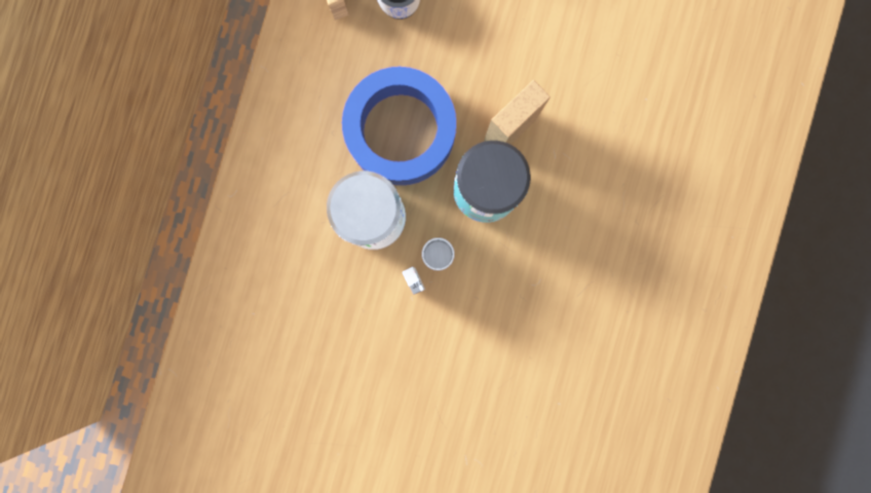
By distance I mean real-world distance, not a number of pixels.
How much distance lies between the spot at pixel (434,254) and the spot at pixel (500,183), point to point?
0.142 m.
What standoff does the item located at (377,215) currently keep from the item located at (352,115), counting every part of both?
0.004 m.
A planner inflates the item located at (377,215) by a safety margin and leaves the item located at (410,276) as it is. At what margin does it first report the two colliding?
0.033 m.
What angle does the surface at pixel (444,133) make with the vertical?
90 deg.
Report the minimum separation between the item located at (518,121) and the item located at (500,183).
0.005 m.
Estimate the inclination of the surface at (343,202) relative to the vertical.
90 deg.
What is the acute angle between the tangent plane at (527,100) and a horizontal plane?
0 deg.
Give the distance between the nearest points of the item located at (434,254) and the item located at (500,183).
0.034 m.
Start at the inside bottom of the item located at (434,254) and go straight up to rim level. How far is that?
0.038 m.
